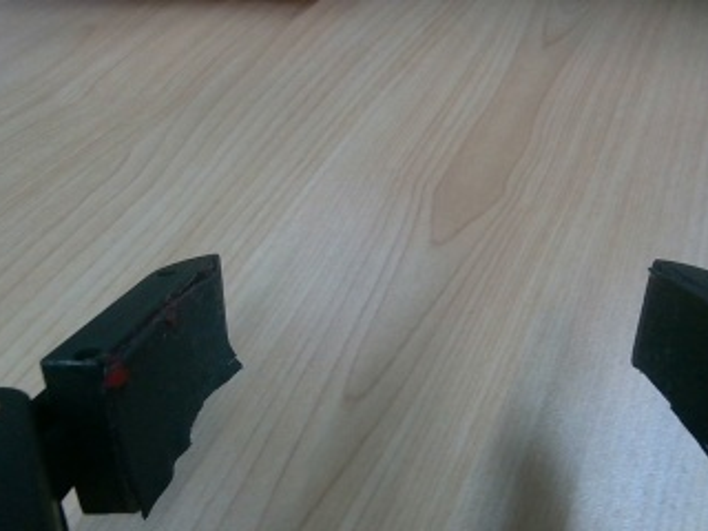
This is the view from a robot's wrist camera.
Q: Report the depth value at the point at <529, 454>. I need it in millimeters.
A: 118 mm
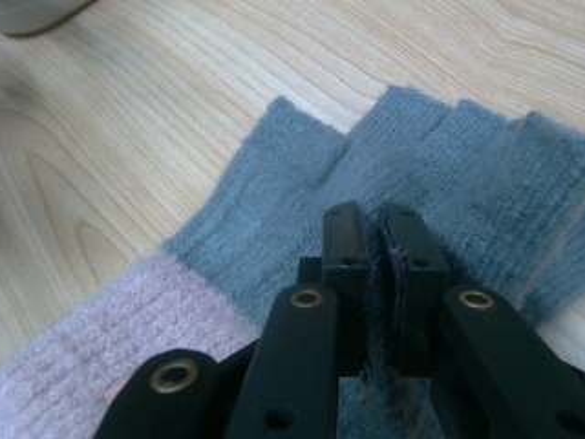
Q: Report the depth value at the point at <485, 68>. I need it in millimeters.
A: 156 mm
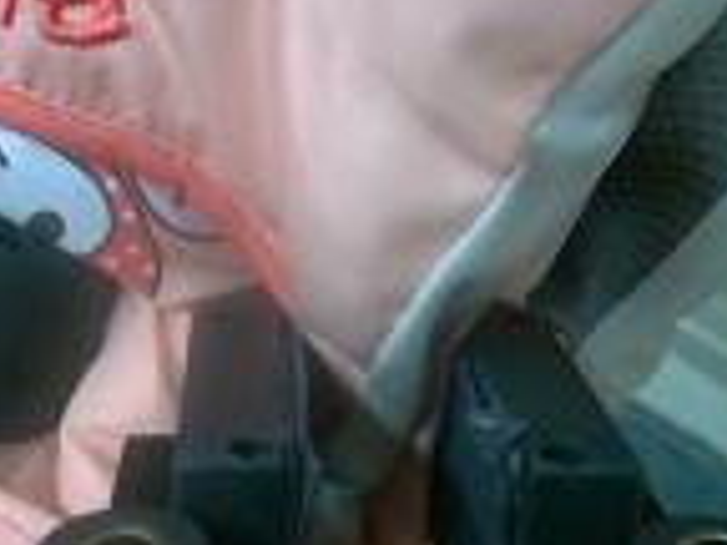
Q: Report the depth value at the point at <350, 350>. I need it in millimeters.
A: 94 mm
